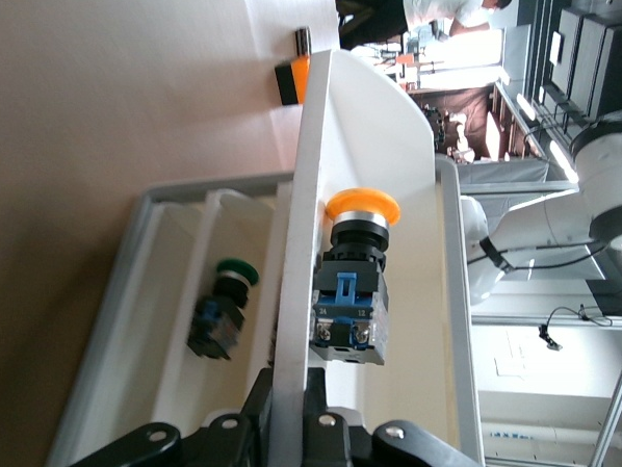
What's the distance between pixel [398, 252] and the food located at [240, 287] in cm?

I don't see any food in this image.

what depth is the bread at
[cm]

I can't find the bread in this picture.

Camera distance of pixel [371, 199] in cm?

19.8 cm.

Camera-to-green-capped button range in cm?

That's 30.6 cm.

